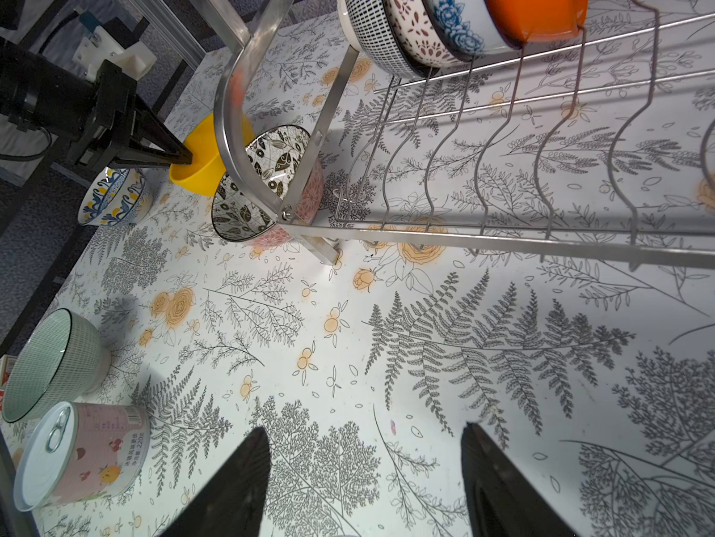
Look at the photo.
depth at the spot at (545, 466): 6.1 inches
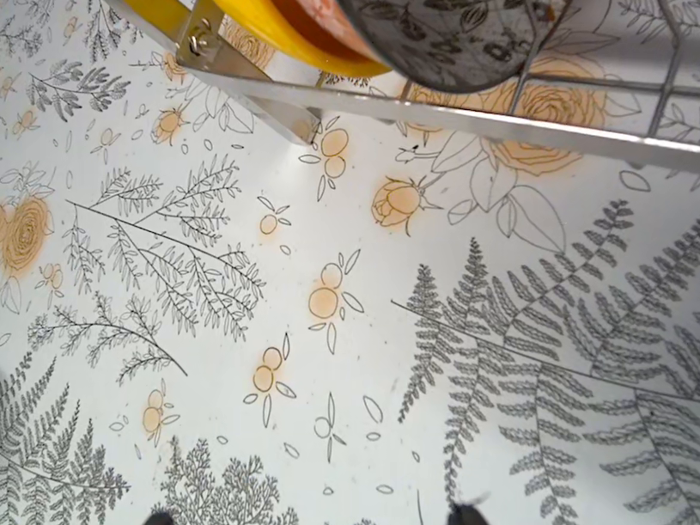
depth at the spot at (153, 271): 10.5 inches
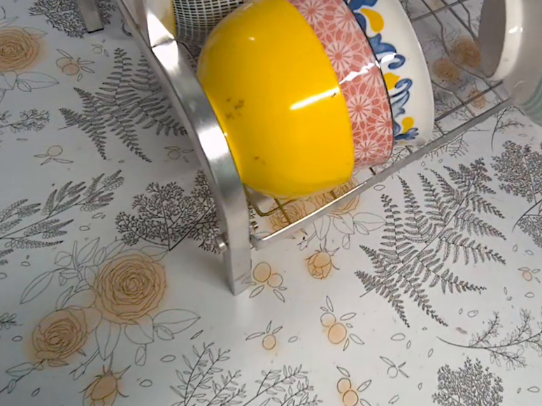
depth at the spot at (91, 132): 14.0 inches
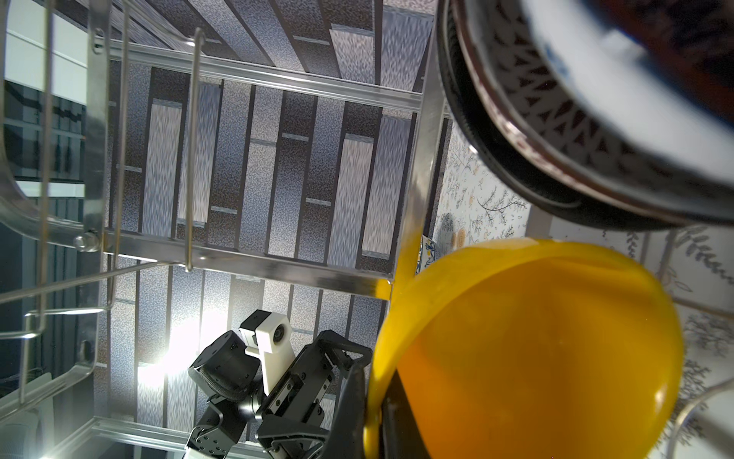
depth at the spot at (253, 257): 6.0 inches
